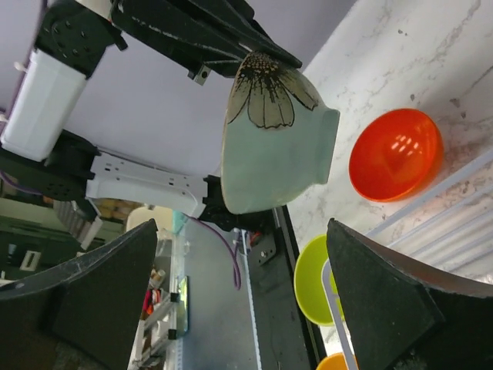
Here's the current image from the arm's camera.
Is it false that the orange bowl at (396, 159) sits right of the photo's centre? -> no
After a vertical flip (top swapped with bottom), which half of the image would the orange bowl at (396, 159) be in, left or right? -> right
